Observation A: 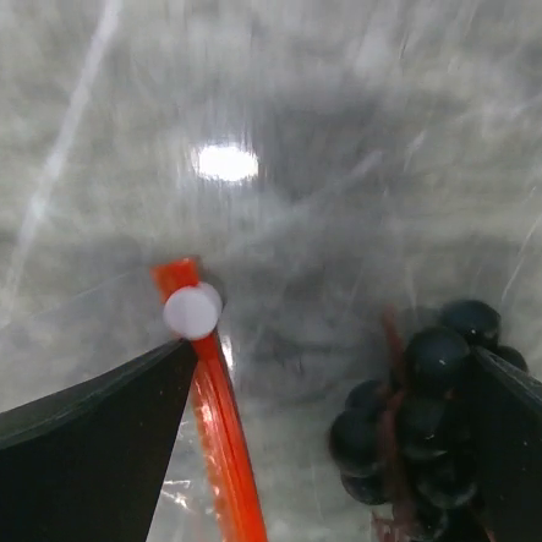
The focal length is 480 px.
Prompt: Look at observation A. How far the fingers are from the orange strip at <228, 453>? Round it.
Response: roughly 2 inches

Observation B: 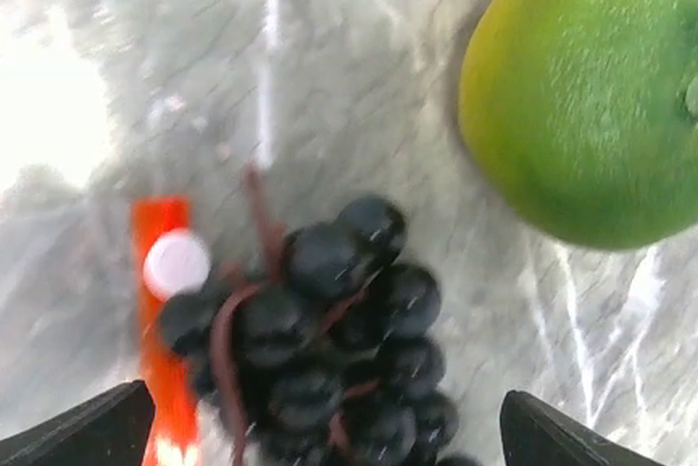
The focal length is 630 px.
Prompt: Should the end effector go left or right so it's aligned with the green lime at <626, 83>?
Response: right

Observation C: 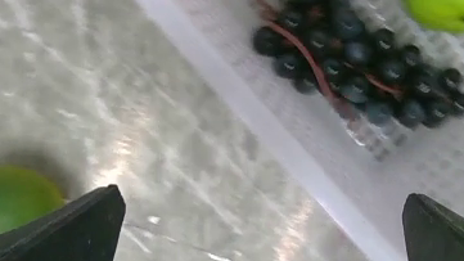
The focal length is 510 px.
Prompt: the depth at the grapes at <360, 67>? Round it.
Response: roughly 12 inches

